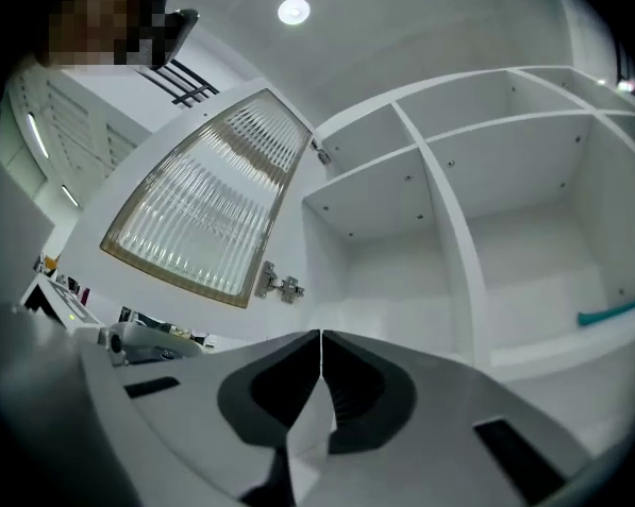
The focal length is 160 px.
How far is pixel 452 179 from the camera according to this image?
23.8 centimetres

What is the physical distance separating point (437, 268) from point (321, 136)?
56.9cm

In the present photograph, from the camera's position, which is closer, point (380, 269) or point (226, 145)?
point (226, 145)

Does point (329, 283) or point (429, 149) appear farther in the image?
point (329, 283)

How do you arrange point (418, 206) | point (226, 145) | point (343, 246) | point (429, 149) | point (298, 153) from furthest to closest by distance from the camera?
point (343, 246), point (298, 153), point (418, 206), point (226, 145), point (429, 149)

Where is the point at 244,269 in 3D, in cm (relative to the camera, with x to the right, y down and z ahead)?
(-11.4, 2.4, 23.7)

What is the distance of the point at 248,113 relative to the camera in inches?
11.38

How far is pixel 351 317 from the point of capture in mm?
410

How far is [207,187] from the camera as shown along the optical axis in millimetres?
213

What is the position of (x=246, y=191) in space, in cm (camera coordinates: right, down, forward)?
(-12.7, -11.0, 26.5)

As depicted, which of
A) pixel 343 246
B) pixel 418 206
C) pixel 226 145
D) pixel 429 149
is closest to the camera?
pixel 429 149

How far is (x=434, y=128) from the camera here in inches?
14.38

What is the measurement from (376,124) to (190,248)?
59.6 centimetres

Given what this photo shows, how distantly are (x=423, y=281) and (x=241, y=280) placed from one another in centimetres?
38.1

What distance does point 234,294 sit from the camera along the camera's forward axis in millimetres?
216

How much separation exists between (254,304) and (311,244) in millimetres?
187

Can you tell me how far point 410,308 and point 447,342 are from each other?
4.35 inches

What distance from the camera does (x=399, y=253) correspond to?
40.4cm

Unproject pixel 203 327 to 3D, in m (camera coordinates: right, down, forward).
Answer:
(-0.148, 0.096, 0.173)

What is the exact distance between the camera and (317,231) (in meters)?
0.401

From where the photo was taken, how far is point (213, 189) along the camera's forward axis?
0.219 meters

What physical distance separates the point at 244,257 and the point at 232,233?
0.139 feet

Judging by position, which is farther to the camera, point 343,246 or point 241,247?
point 343,246
